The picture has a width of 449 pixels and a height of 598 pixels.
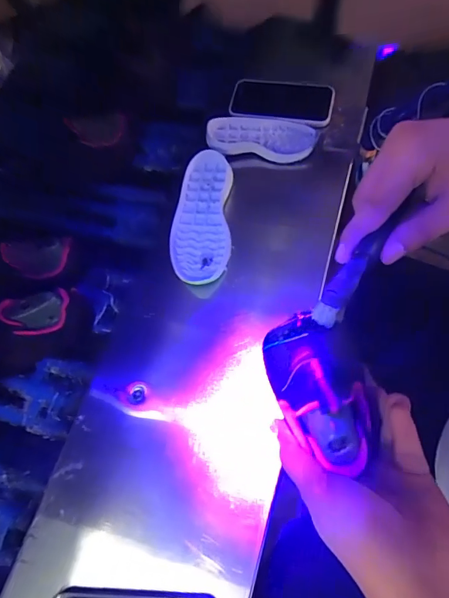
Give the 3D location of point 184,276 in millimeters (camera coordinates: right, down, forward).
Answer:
(-51, -30, 511)

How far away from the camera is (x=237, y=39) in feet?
1.696

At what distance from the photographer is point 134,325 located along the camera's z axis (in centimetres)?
69.5

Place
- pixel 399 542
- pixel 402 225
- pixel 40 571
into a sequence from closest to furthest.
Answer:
1. pixel 399 542
2. pixel 402 225
3. pixel 40 571

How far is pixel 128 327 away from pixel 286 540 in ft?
1.307

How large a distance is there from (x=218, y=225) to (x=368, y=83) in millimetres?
286

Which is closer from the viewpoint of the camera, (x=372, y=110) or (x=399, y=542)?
(x=399, y=542)

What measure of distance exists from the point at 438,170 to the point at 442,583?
24.0cm

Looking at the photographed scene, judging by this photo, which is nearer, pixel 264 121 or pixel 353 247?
pixel 353 247

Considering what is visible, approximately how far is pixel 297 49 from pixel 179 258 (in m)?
0.306

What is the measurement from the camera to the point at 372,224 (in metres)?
0.265

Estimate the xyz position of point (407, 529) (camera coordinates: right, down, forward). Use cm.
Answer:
(10.4, 12.9, 22.7)

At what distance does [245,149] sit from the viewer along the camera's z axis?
58.0 cm

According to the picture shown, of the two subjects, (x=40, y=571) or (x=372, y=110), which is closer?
(x=40, y=571)

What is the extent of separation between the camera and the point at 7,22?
0.603 meters

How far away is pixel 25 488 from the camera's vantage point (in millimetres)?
494

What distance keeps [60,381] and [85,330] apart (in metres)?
0.093

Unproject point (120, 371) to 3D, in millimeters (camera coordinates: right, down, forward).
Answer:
(-178, 123, 696)

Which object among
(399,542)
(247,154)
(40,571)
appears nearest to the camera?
(399,542)

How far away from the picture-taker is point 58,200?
0.668 metres

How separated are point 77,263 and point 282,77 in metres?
0.419

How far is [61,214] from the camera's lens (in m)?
0.664

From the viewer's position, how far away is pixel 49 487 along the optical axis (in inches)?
17.81
